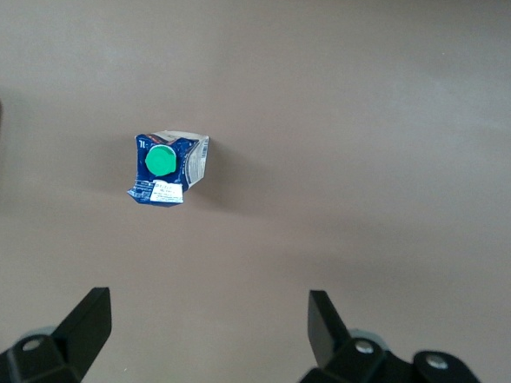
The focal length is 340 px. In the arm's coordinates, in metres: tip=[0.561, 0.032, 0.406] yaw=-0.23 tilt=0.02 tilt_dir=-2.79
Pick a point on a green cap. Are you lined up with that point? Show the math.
Green cap: pixel (160, 161)
Spot straight below the gripper: (230, 180)
Gap right in the picture ≈ -0.072 m
Gap up in the picture ≈ 0.051 m
Picture right, in the arm's axes = (cos(yaw), sin(yaw)) = (cos(-0.23), sin(-0.23)) = (0.974, -0.228)
Picture up, in the arm's axes = (-sin(yaw), cos(yaw)) = (0.228, 0.974)
Move = gap right × picture right + gap up × picture up = -0.072 × (0.974, -0.228) + 0.051 × (0.228, 0.974) = (-0.058, 0.066) m
Goal = tip + move = (0.561, 0.032) + (-0.058, 0.066) = (0.503, 0.098) m
Distance to move = √((-0.058)² + 0.066²) = 0.088 m
Lined up (within 0.02 m)? 0.088 ≥ 0.02, so no
